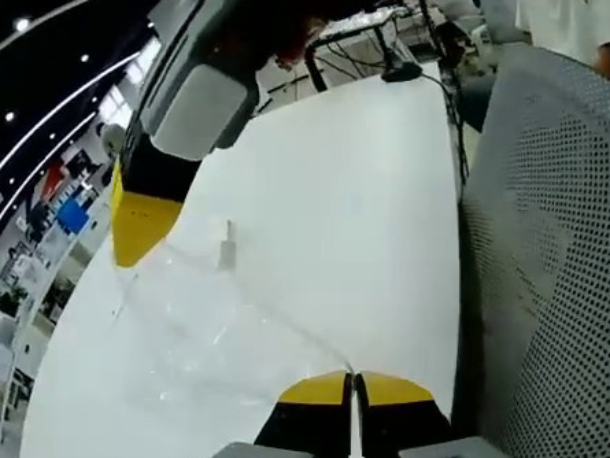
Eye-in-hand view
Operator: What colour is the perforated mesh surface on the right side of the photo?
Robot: The perforated mesh surface is grey.
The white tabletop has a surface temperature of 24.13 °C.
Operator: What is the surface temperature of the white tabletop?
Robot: 24.13 °C
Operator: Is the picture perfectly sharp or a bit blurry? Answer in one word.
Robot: Blurry
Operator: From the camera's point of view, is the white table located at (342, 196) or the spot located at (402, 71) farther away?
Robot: the spot located at (402, 71)
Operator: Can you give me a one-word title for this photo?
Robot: Gripping
